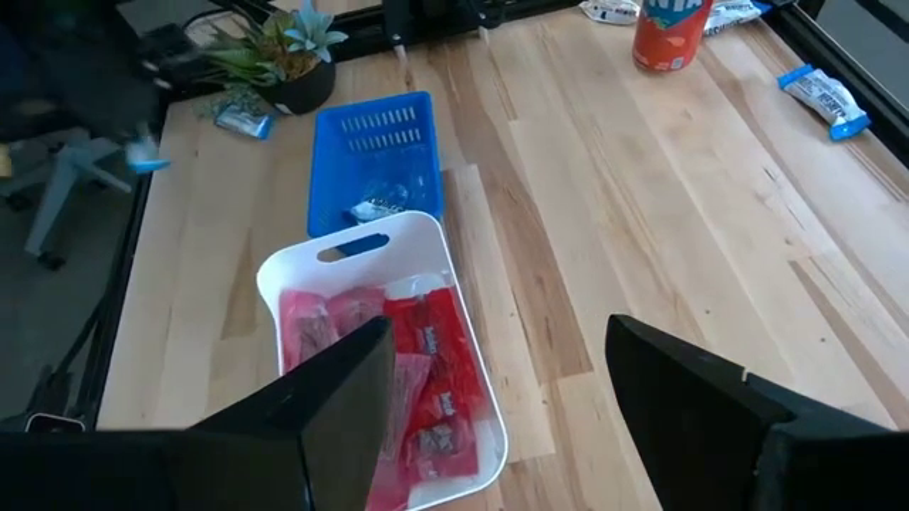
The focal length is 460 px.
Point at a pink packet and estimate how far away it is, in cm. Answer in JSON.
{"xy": [307, 328], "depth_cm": 36.4}
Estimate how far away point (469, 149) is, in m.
0.48
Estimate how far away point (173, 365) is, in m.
0.39
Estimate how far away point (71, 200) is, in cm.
169.0
